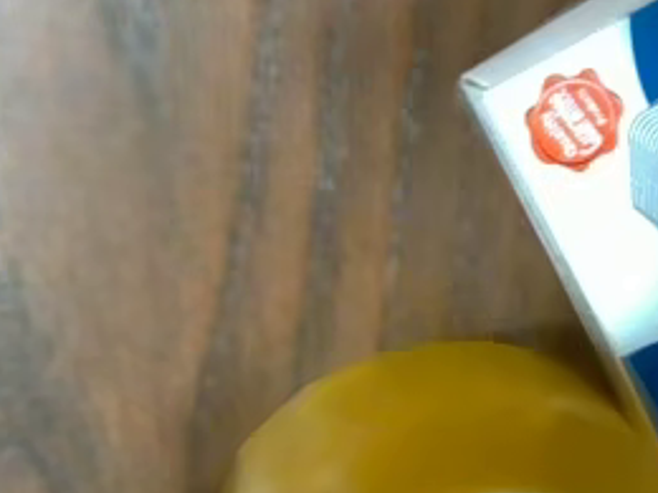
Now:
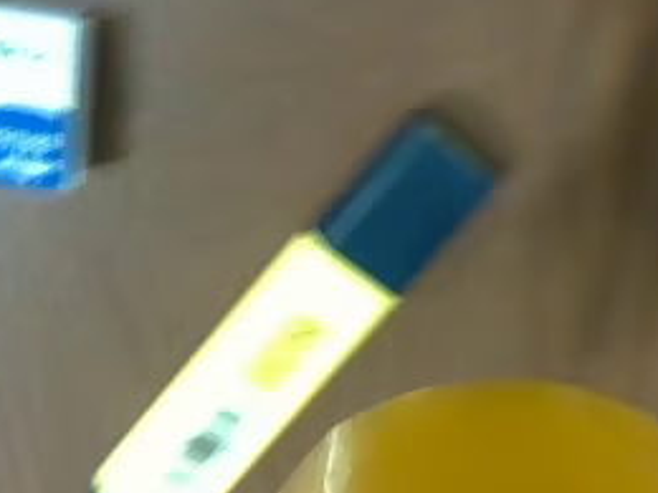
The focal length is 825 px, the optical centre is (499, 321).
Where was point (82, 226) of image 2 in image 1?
out of view
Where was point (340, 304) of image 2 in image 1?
out of view
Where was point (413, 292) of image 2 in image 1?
out of view
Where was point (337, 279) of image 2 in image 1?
out of view
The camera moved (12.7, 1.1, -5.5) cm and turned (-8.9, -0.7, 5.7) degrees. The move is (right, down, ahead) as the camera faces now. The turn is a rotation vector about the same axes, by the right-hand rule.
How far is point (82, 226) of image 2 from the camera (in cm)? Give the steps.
Match in image 1: out of view, so can't triangulate
Depth by eye ≈ 16.5 cm
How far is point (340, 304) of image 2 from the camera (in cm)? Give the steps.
Match in image 1: out of view, so can't triangulate
Depth by eye ≈ 17.2 cm
